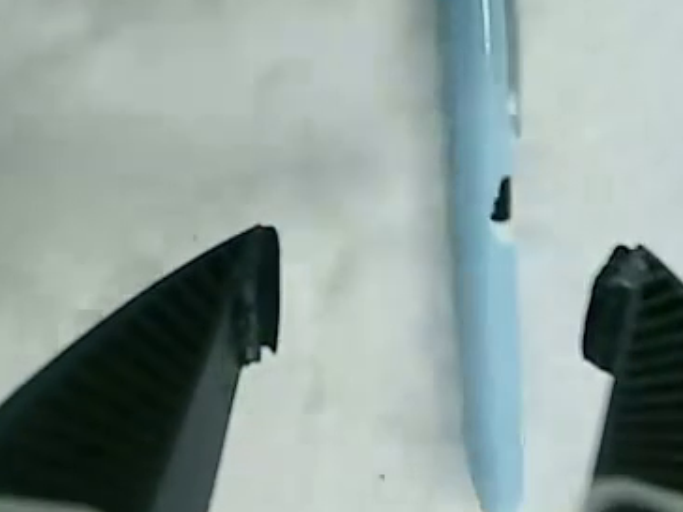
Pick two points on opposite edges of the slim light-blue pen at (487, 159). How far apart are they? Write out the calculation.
Physical span ~ 1.3 cm
Opposite edges: (446, 162), (514, 158)
Span in the image = sqrt((514 - 446)**2 + (162 - 158)**2) = 68 px
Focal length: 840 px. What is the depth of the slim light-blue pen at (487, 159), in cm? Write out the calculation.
Depth = focal length * physical span / span in the image = 840 * 1.3 / 68 = 16.1 cm
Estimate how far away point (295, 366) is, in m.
0.17
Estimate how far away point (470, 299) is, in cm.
16.8
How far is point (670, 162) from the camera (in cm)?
16.3
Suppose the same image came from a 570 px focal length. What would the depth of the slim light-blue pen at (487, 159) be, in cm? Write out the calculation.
Depth = focal length * physical span / span in the image = 570 * 1.3 / 68 = 10.9 cm
